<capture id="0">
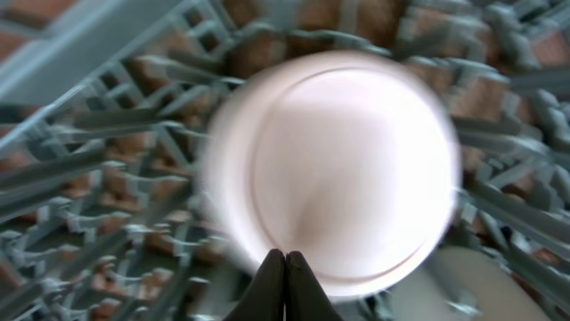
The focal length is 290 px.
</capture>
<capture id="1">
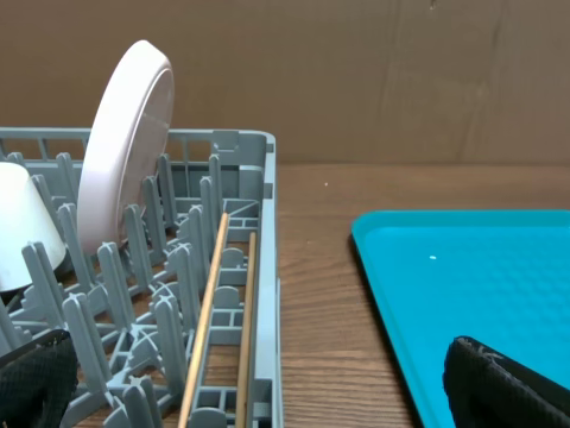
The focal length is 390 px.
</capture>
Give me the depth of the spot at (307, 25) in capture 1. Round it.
0.52 meters

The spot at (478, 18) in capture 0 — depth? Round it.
0.17 meters

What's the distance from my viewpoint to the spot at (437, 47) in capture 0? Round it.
0.17 meters

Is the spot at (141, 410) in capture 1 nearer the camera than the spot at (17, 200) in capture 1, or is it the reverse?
the spot at (141, 410) in capture 1

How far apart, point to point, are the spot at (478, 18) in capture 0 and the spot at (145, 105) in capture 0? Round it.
0.22 meters

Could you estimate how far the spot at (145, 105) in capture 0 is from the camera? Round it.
0.20 meters

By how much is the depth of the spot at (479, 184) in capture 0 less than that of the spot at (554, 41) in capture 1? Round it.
0.36 meters

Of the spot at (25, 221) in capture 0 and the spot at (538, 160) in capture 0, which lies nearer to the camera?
the spot at (538, 160) in capture 0

